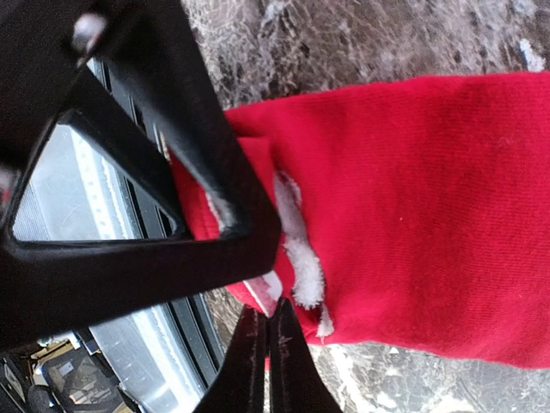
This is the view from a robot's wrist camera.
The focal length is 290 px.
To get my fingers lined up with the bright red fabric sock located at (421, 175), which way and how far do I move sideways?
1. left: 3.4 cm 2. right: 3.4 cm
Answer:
2. right: 3.4 cm
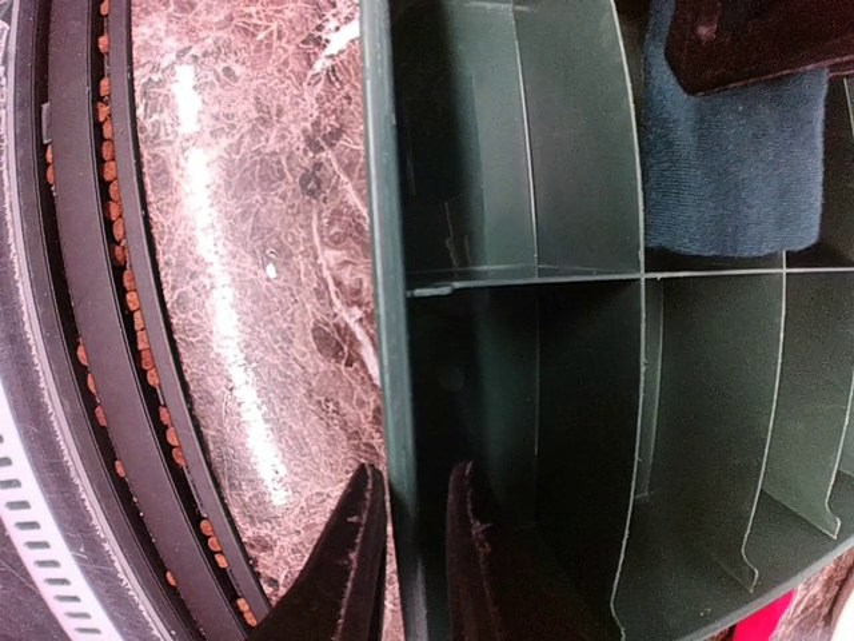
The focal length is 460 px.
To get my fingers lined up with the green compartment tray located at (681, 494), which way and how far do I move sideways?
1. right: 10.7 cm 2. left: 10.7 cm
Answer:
1. right: 10.7 cm
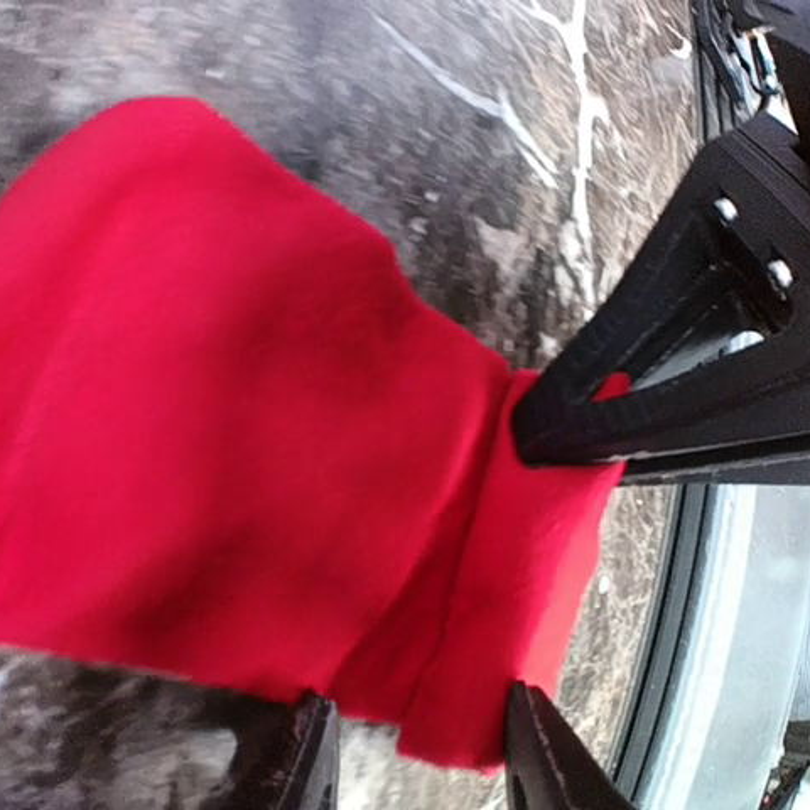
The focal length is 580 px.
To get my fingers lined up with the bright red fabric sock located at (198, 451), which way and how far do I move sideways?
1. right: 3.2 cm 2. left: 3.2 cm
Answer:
2. left: 3.2 cm
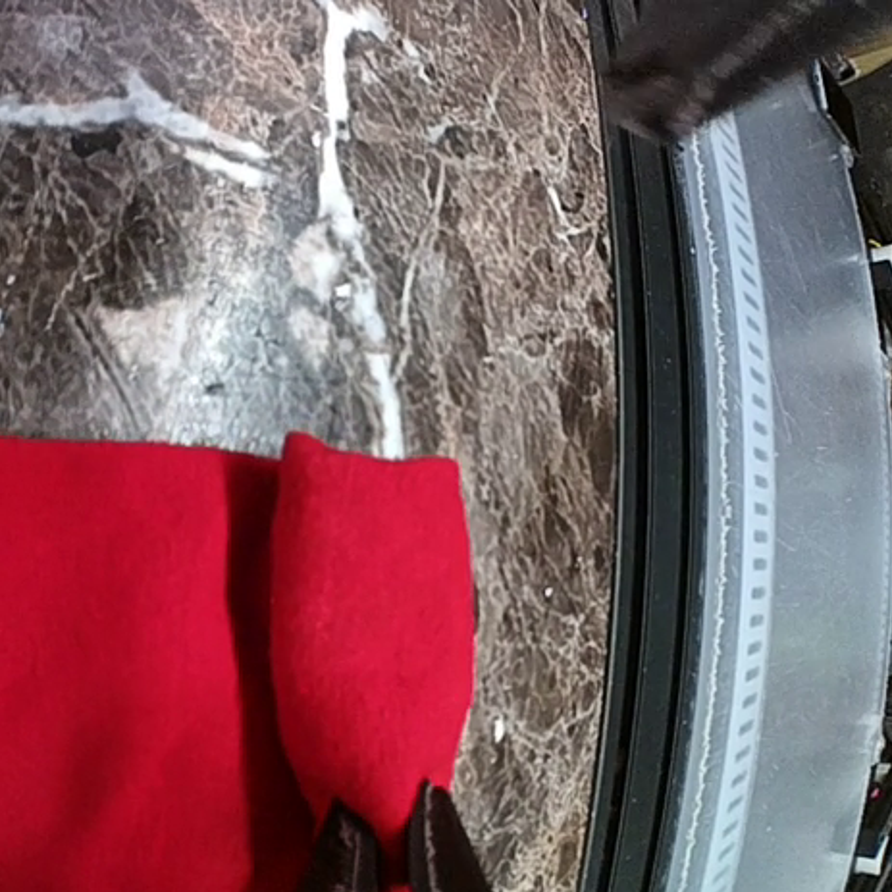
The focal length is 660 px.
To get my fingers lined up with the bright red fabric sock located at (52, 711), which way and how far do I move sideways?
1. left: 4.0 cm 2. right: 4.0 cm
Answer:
1. left: 4.0 cm
